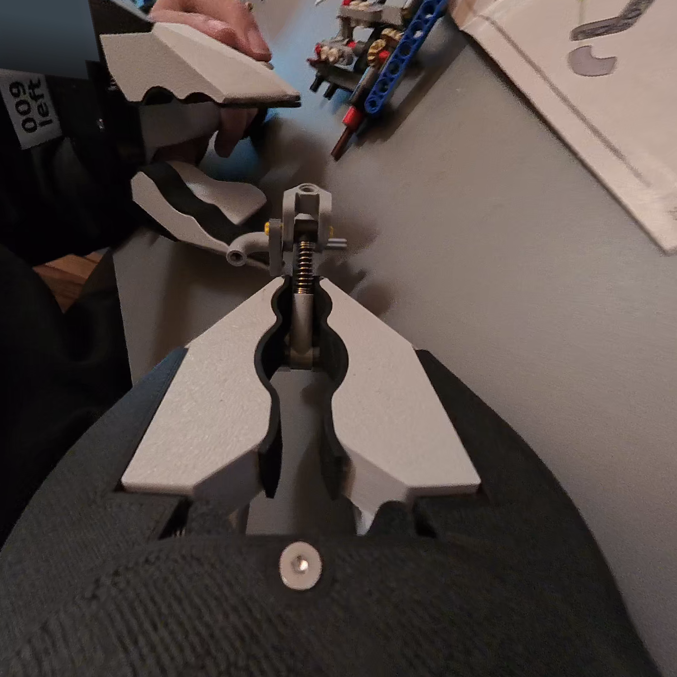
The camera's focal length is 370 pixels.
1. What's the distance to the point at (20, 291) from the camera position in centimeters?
25.8
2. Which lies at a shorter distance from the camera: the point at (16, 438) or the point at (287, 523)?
point at (287, 523)
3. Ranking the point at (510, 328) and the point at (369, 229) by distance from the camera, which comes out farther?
point at (369, 229)
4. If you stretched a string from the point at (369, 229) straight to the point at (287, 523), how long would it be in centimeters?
12.9
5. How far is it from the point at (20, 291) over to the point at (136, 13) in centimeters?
23.4
